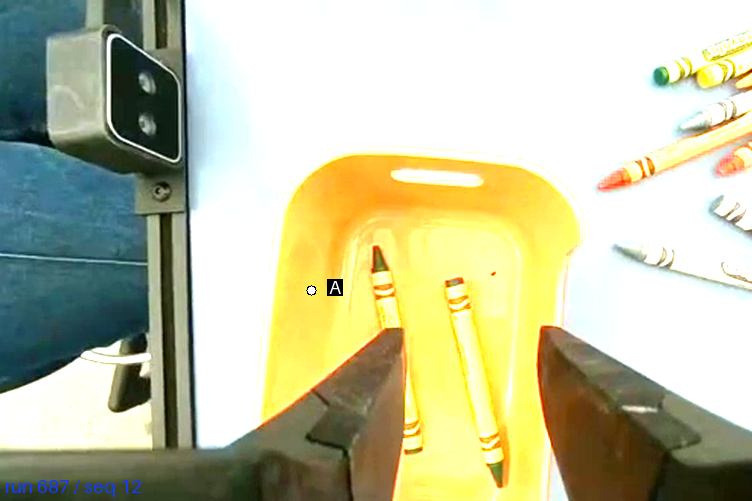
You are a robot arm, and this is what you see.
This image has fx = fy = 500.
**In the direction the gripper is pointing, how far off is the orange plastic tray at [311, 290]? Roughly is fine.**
0.09 m

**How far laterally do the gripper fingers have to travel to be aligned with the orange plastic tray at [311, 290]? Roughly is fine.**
0.06 m to the left

